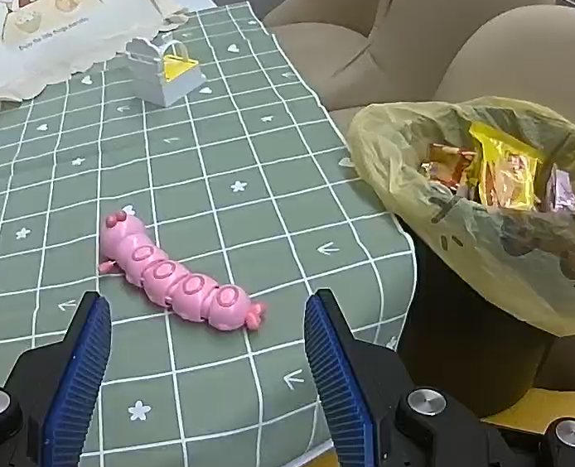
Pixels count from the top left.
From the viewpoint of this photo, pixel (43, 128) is 540 millimetres away.
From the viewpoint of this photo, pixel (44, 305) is 353 millimetres away.
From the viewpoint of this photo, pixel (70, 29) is 641 millimetres away.
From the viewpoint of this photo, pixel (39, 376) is 88 millimetres away.
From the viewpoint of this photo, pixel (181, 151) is 483 millimetres away.
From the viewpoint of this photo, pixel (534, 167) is 424 millimetres away.
